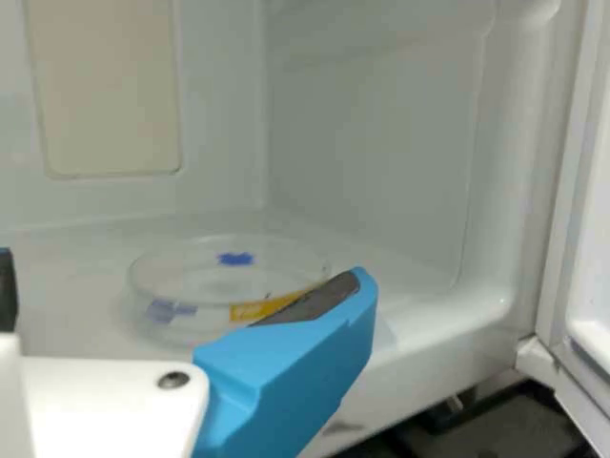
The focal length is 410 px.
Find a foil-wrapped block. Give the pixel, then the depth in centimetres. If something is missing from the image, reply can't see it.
can't see it
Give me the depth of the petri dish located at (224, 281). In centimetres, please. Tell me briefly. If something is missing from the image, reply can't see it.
Close to 23.9cm.
